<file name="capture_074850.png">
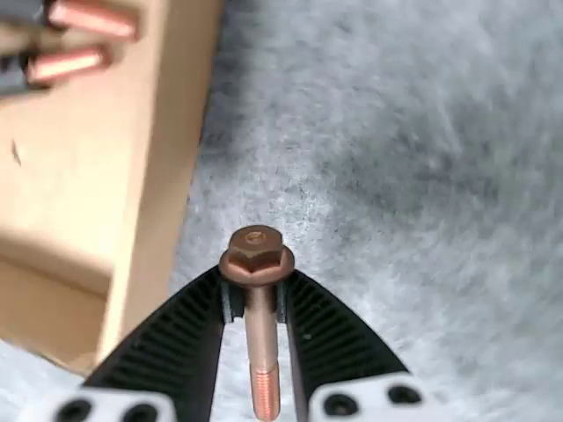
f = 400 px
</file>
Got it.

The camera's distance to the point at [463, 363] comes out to 16.0cm.
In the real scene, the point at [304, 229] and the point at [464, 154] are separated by 6.5cm, point to point.
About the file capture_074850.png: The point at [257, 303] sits 12.0cm from the camera.
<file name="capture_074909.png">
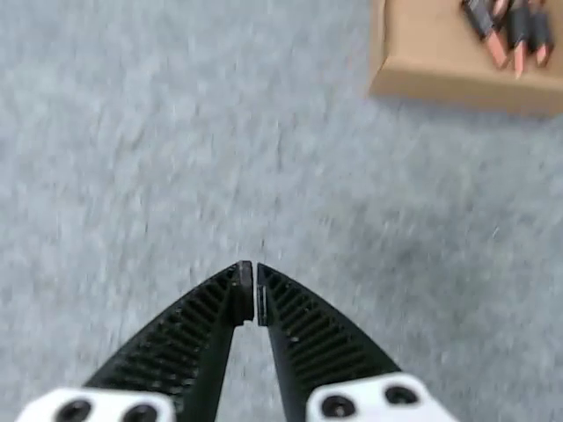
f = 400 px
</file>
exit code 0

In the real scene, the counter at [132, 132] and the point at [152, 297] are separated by 12.6cm, point to point.
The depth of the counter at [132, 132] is 30.6cm.
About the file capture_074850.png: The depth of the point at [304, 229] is 16.5cm.
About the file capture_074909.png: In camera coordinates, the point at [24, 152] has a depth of 30.3cm.
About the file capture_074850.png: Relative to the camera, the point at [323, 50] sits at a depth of 14.6cm.
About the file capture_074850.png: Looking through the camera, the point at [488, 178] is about 14.0cm away.
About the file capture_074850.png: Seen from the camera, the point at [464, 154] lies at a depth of 14.0cm.
